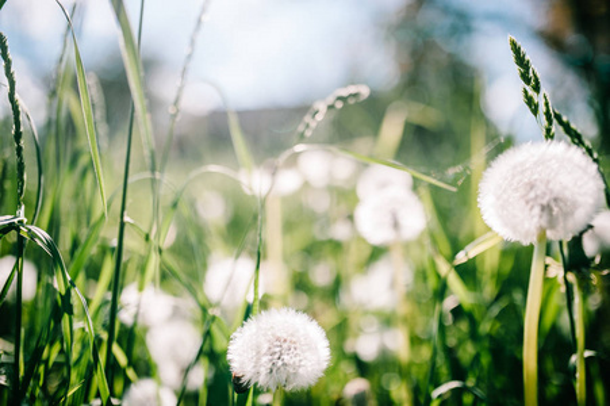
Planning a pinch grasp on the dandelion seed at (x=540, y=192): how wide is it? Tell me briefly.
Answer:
For the dandelion seed at (x=540, y=192), the width is 4.3 cm.
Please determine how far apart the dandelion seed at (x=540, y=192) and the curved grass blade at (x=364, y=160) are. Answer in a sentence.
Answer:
As the crow flies, the dandelion seed at (x=540, y=192) to the curved grass blade at (x=364, y=160) is 7.4 cm.
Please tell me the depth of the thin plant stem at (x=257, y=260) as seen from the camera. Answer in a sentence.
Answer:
The thin plant stem at (x=257, y=260) lies at roughly 22.2 cm from the camera.
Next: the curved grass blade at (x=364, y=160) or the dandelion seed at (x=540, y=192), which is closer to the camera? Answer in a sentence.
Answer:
For the curved grass blade at (x=364, y=160) versus the dandelion seed at (x=540, y=192), closer to the camera is the dandelion seed.
